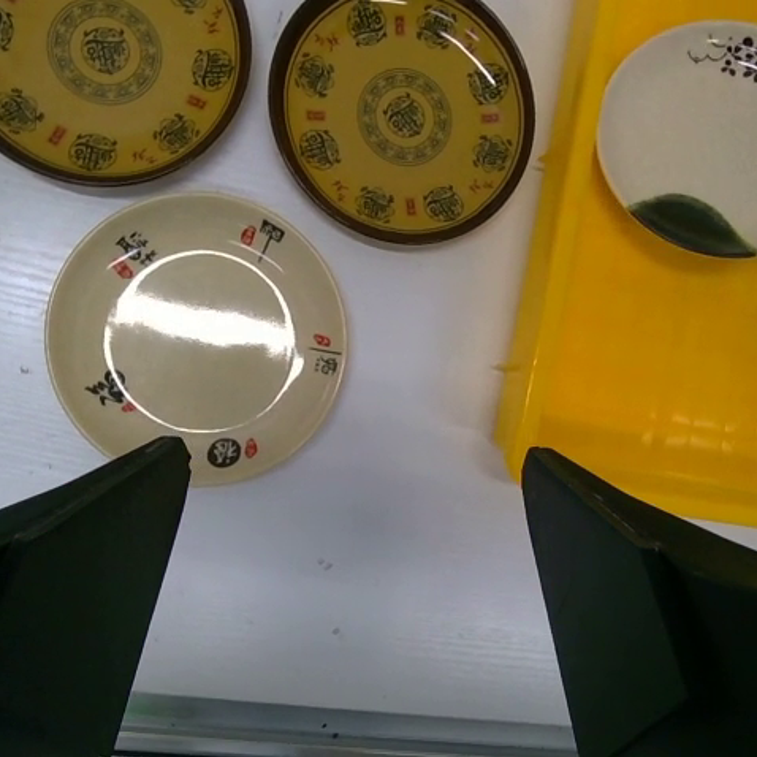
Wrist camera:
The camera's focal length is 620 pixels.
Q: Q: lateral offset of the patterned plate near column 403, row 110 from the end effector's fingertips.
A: right by 1.9 cm
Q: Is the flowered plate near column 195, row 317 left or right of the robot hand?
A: left
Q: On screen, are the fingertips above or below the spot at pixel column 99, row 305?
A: below
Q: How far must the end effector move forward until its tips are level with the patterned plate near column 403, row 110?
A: 26.4 cm
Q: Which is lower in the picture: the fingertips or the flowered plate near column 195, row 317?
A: the fingertips
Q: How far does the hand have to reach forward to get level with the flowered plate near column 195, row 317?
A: 15.8 cm
